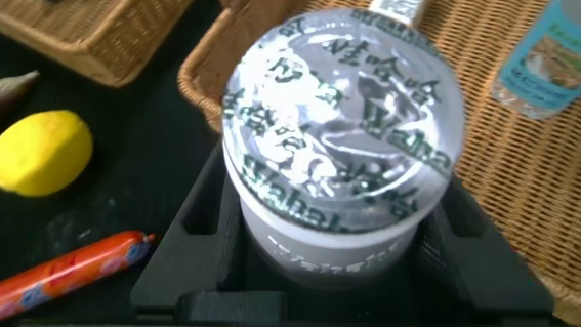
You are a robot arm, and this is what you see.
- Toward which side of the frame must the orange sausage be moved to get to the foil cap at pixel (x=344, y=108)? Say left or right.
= right
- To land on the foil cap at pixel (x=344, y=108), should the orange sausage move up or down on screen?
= up
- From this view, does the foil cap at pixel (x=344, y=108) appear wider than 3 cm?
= yes
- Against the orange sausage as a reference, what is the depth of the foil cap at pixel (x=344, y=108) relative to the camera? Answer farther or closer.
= closer
